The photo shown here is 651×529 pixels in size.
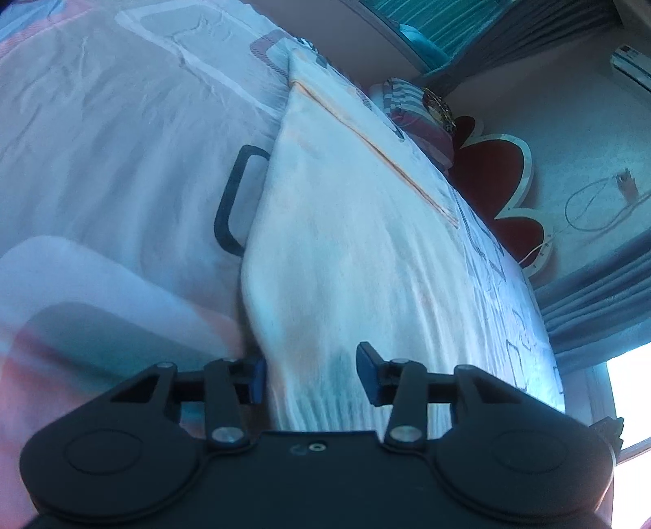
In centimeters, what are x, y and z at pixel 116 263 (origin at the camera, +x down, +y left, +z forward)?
(-0.6, 8.8, 11.1)

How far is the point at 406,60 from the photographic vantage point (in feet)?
5.329

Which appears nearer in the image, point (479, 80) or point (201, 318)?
point (201, 318)

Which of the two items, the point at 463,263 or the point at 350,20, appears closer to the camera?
the point at 463,263

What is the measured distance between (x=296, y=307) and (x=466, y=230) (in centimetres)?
57.2

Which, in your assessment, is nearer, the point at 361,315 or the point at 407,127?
the point at 361,315

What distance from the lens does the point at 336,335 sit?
181 millimetres

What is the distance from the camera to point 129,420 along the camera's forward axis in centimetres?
5.7

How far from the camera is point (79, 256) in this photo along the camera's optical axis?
0.099 meters

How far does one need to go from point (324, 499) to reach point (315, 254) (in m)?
0.166

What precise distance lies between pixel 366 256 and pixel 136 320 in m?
0.185

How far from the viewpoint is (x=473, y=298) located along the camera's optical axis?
414mm

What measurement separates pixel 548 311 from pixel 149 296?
1.332 metres

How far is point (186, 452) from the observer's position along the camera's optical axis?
0.168ft

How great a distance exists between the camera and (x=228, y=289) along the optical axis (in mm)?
149

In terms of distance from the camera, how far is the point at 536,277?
113.0cm

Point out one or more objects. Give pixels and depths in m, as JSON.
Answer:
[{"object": "cloth", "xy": [346, 244], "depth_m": 0.236}, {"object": "bed", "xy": [102, 134], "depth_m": 0.125}]

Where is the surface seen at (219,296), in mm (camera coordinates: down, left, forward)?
(10, 48, 143)
